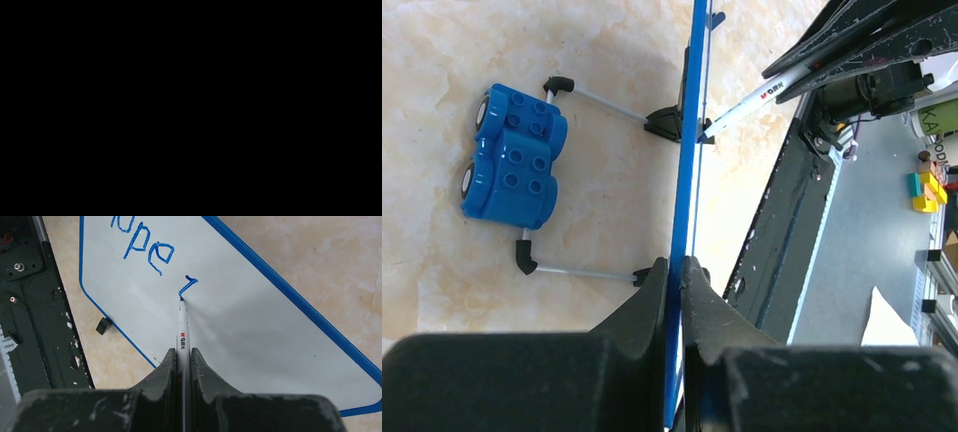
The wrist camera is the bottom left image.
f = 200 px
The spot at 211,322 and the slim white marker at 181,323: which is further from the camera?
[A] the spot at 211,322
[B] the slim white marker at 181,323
A
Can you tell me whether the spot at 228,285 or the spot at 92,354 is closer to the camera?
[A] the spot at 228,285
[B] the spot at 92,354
A
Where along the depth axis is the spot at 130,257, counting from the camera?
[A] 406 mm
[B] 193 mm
B
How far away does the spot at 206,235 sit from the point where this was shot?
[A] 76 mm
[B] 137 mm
B
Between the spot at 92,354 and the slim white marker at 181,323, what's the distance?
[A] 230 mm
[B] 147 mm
A
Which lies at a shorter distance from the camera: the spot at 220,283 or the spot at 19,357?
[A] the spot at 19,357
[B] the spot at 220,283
B
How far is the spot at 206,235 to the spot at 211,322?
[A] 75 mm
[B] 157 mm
A
